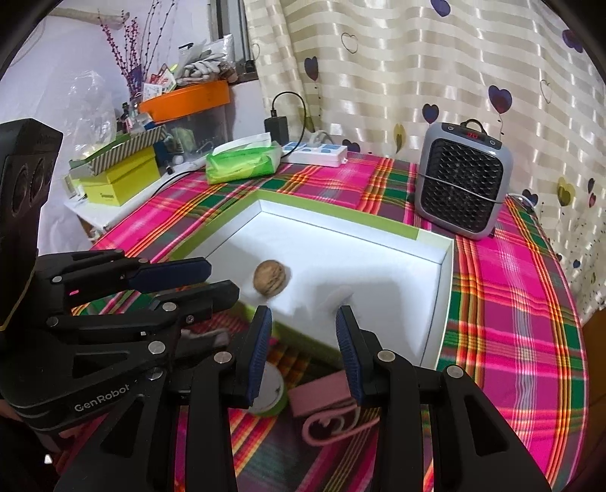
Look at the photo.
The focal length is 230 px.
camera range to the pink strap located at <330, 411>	4.5 in.
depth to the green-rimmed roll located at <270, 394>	4.5 in.
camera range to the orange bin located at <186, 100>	17.4 in.
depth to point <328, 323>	7.2 in.
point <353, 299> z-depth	7.8 in.
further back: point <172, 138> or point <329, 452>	Point <172, 138>.
